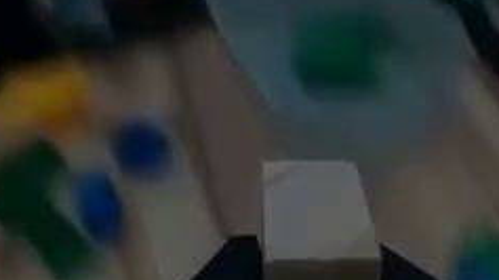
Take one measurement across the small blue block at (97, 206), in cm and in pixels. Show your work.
True span ≈ 4.7 cm
Endpoints: (94, 173), (102, 240)
Span in pixels = √((102 − 94)² + (240 − 173)²) = 67 px
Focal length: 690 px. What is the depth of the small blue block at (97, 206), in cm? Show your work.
Depth = focal length × true span / span in pixels = 690 × 4.7 / 67 = 48.4 cm
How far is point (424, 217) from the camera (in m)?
0.462
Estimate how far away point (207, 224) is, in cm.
47.9
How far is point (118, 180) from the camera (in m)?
0.514
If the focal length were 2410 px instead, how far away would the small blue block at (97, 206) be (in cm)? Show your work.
Depth = focal length × true span / span in pixels = 2410 × 4.7 / 67 = 169.1 cm
